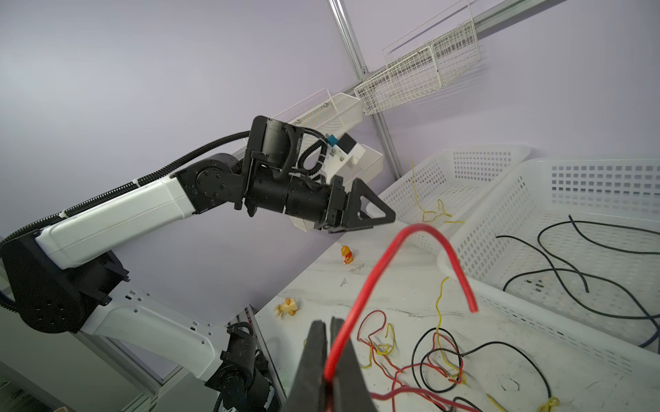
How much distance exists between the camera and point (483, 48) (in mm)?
528

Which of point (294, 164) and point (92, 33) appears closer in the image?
point (294, 164)

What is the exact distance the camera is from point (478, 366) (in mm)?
343

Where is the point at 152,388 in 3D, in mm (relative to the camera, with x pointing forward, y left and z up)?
(614, 461, -471)

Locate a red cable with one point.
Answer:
[393,249]

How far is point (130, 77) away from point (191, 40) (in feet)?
0.55

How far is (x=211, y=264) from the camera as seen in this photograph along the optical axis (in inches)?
26.61

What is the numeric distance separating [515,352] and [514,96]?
49.7 cm

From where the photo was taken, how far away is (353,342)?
0.47 m

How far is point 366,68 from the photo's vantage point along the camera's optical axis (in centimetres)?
81.9

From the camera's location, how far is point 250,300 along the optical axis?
2.443ft

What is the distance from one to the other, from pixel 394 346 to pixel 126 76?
79.8 cm

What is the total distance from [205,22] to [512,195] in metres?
0.83

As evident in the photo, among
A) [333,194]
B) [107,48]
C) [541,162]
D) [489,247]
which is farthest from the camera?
[107,48]

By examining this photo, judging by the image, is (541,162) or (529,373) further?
(541,162)

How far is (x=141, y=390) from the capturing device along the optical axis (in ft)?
2.00

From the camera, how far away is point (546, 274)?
39.3cm

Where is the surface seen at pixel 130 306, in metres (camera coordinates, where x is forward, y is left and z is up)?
(0.338, 0.286, -0.147)
